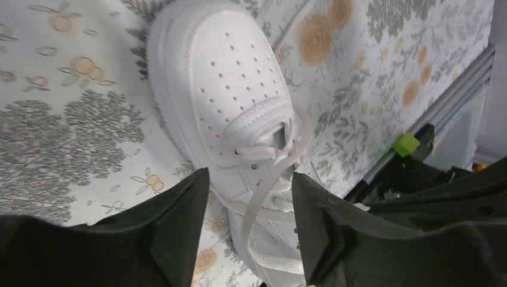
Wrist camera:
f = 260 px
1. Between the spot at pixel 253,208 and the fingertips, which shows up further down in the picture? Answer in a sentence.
In the picture, the spot at pixel 253,208 appears further down.
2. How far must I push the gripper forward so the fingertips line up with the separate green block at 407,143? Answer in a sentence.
The approach-axis offset between the TCP and the separate green block at 407,143 is 7.0 inches.
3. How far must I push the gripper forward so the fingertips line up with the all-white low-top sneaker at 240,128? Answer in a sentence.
The approach-axis offset between the TCP and the all-white low-top sneaker at 240,128 is 1.3 inches.
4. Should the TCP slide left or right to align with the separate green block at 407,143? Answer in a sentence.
In this image, the separate green block at 407,143 sits on the gripper's right.
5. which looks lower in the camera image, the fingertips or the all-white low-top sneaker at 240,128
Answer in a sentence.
The fingertips are lower in the camera image.
